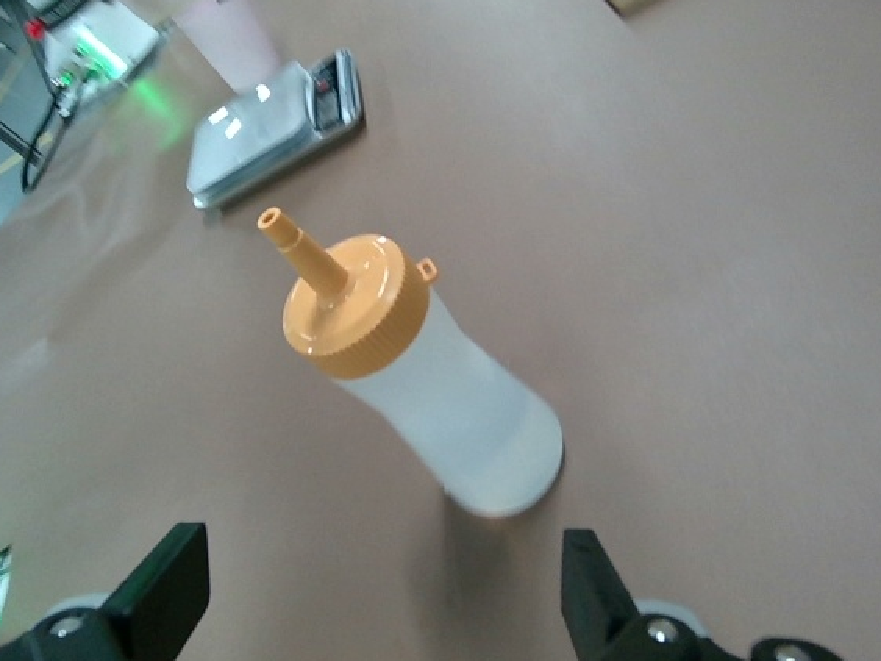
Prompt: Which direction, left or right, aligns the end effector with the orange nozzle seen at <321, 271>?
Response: left

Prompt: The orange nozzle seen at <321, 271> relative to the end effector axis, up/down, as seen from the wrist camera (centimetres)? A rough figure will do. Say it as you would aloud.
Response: up by seven centimetres

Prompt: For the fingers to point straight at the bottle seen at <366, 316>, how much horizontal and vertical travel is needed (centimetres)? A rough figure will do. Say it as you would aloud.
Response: left by one centimetre, up by six centimetres

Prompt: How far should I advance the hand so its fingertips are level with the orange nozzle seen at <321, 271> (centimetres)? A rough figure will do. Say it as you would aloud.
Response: five centimetres

